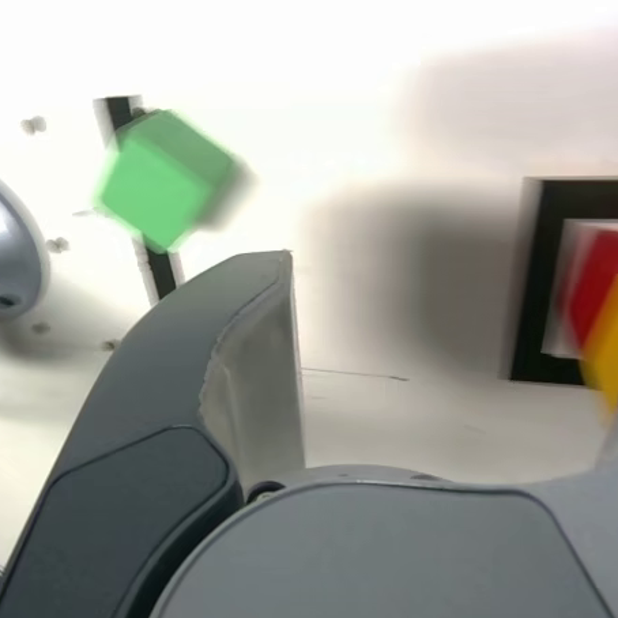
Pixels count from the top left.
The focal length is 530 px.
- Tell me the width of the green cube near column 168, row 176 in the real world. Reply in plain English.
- I'd estimate 44 millimetres.
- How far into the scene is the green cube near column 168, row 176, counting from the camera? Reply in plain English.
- Roughly 212 millimetres from the viewpoint.
